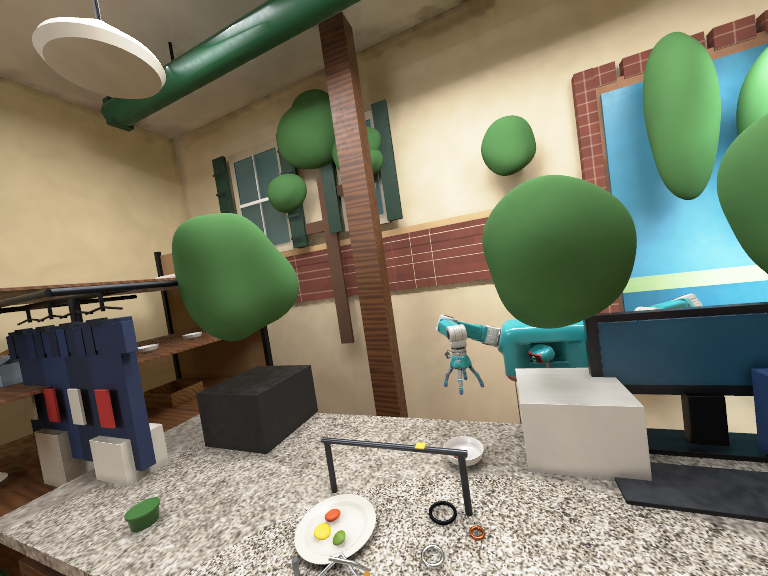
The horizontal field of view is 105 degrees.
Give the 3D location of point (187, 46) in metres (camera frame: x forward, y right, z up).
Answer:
(2.844, -1.903, 2.339)

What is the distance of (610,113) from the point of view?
239.3cm

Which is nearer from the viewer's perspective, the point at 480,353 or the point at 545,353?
the point at 545,353

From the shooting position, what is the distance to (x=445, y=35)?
288.6cm

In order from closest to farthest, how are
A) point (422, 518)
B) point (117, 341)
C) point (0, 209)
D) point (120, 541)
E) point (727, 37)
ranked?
point (422, 518) → point (120, 541) → point (117, 341) → point (727, 37) → point (0, 209)

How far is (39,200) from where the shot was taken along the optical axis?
9.927 feet

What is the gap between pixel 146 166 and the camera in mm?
4009

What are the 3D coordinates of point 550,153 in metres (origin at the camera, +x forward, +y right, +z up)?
(2.657, 1.507, 1.217)

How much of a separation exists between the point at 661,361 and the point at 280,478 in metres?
1.576

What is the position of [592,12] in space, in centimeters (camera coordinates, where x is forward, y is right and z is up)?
(245.3, 174.2, 230.2)

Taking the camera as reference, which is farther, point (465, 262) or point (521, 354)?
point (465, 262)

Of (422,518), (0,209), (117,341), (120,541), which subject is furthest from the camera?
(0,209)

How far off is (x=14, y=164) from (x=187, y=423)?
3.292 m

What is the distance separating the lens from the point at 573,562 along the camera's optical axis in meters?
0.745

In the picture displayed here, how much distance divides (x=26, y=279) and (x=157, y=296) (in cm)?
117.9

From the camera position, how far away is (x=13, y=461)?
198.9 cm

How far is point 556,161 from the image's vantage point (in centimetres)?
264.6

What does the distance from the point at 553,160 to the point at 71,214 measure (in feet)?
16.495

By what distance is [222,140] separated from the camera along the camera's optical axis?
4055 millimetres

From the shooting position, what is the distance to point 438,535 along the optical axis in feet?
2.866

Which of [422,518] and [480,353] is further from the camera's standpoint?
[480,353]

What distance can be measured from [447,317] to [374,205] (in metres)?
1.667

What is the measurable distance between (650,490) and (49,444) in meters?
2.729
